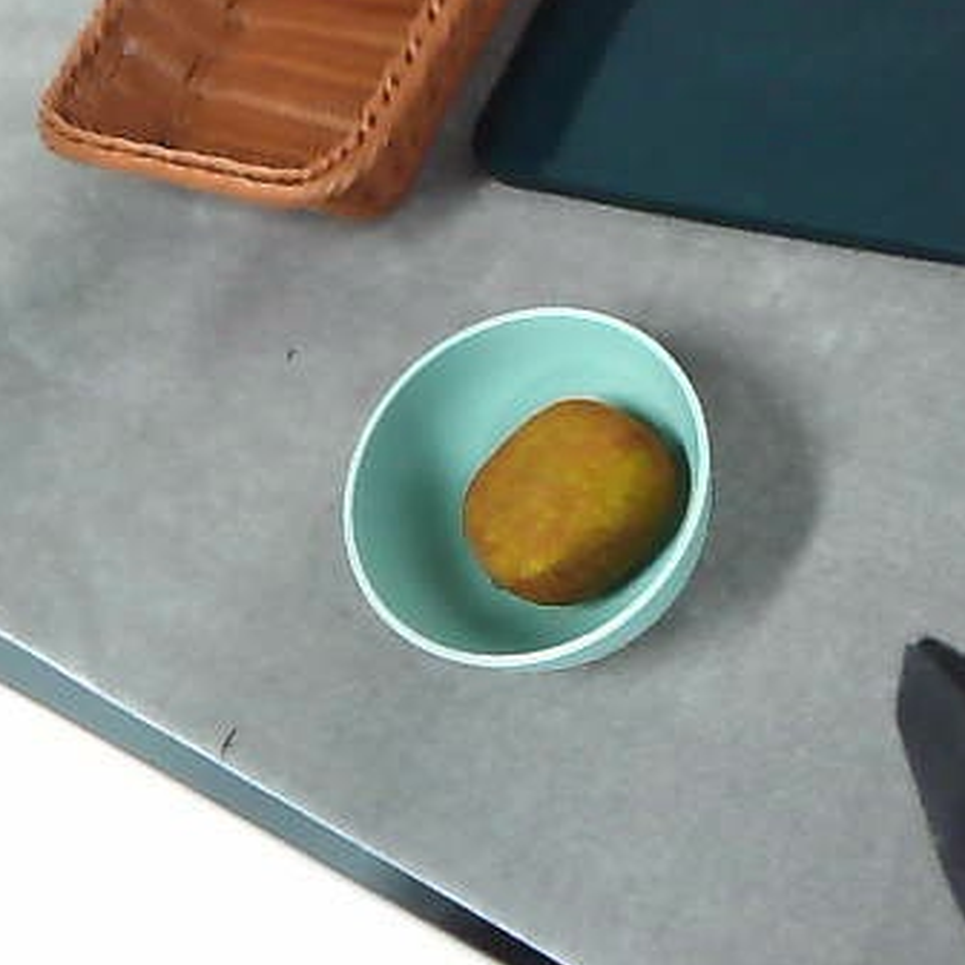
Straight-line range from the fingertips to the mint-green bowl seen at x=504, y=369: 32.3 centimetres.
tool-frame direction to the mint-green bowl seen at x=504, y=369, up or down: Down.
